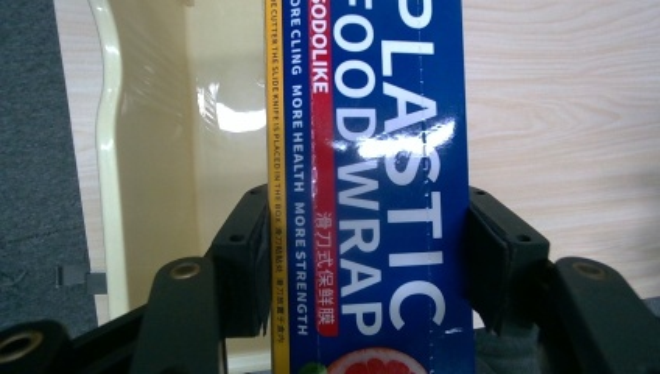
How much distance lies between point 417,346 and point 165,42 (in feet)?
0.94

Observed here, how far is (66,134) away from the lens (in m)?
0.95

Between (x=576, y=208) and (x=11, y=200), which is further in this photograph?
(x=11, y=200)

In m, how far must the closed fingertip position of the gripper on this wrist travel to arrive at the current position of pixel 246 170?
0.25

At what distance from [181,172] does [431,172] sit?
0.839ft

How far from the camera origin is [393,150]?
0.287ft

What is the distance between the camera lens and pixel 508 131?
0.39 m

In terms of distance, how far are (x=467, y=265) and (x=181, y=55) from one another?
1.028ft

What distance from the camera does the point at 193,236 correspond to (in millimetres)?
320

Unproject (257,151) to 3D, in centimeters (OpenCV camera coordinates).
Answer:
(-7.4, -3.6, 34.5)

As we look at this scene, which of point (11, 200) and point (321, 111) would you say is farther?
point (11, 200)

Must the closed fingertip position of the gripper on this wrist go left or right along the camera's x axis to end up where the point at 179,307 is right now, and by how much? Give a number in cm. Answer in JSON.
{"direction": "left", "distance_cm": 3.5}

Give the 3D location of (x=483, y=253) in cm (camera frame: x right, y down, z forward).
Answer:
(3.6, 1.6, 8.0)

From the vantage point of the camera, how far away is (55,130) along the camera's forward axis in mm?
949

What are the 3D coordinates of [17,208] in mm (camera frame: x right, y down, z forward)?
(-883, 59, 948)

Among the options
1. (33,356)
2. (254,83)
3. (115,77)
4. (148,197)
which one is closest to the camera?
(33,356)

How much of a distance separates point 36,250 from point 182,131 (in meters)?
1.00

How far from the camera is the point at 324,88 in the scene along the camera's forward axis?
87mm

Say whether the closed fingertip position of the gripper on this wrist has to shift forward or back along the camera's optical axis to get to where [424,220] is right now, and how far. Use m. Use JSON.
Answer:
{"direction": "back", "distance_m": 0.027}

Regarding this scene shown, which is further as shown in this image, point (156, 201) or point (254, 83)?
point (254, 83)

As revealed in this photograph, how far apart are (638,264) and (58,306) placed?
4.417 feet

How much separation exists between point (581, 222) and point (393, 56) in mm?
455

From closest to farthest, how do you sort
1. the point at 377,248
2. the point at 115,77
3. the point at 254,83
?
the point at 377,248 < the point at 115,77 < the point at 254,83

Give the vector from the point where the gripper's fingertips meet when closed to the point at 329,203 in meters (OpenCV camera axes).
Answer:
(-0.010, -0.003, -0.029)

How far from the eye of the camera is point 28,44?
3.037 ft

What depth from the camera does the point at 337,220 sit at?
0.08 metres

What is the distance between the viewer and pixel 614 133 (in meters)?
0.42
